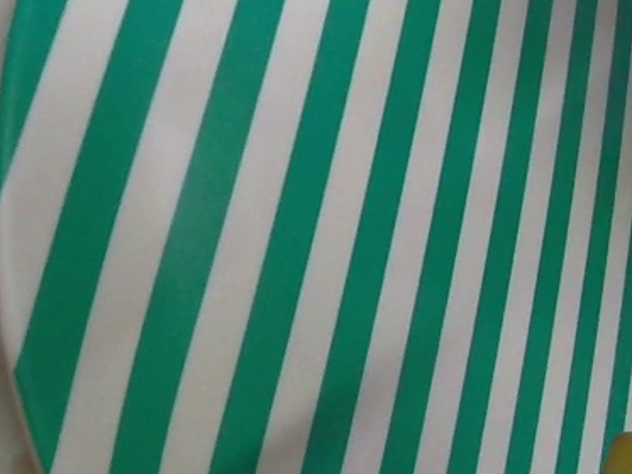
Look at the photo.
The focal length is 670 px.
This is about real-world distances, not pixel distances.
what is distance between the point at (517, 217) and the point at (129, 330)
Answer:
104 millimeters
what is distance between the point at (565, 430) and the point at (627, 85)
Answer:
104 millimeters
what is distance between the point at (151, 110) and the point at (600, 110)
Answer:
139 millimeters
